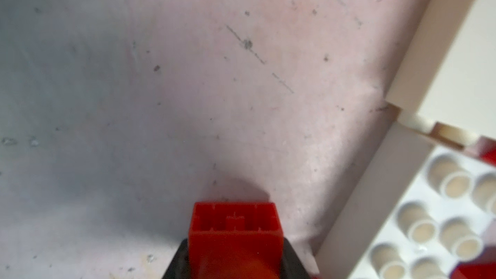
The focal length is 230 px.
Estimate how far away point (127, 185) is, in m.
0.089
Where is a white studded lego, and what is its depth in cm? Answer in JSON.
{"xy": [428, 197], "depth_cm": 7.1}
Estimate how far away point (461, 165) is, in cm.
6.8
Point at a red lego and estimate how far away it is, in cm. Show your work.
Pixel: (236, 234)
Endpoints: (188, 252), (281, 252)
Size in the image = 281 - 188 = 93 px
Physical size ~ 3.0 cm
Distance from the camera = focal length * physical size / size in the image = 230 * 3.0 / 93 = 7.4 cm
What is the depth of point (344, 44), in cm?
7.3
